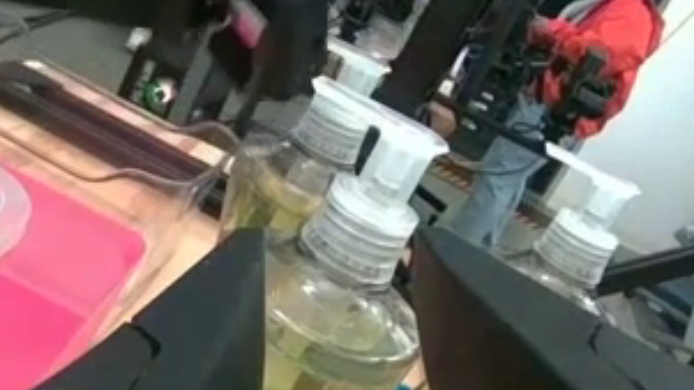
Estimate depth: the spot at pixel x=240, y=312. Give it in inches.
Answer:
3.1 in
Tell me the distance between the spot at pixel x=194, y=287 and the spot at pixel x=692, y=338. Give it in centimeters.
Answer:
274.3 cm
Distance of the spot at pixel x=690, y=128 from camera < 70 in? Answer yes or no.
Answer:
No
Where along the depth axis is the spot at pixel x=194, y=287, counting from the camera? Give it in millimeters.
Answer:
83 mm
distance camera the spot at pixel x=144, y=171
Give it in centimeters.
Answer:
71.3 cm
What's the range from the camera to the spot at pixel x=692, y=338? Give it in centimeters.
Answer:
254.7 cm
